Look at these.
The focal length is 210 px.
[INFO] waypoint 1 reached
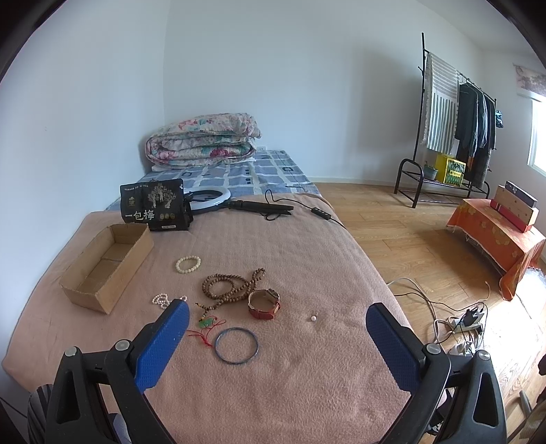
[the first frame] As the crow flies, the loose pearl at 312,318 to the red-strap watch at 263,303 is 9.4 cm.
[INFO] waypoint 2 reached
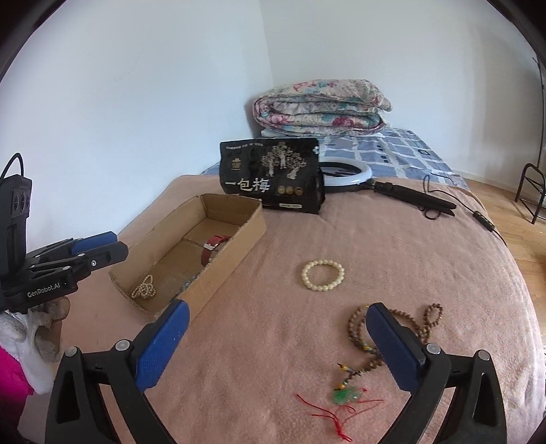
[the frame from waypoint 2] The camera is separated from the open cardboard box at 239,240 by 31.5 cm.
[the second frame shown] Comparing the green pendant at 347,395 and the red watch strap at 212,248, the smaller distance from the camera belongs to the green pendant.
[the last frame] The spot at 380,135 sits 102.2 cm from the camera.
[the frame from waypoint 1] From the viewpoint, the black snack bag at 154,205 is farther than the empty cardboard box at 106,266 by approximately 14.4 cm.
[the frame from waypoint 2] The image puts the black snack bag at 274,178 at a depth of 44.0 cm.
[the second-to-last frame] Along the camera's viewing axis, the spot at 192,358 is 26.4 cm out.
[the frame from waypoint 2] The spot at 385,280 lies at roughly 26.5 cm from the camera.
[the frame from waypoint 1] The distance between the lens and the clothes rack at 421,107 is 129.6 cm.
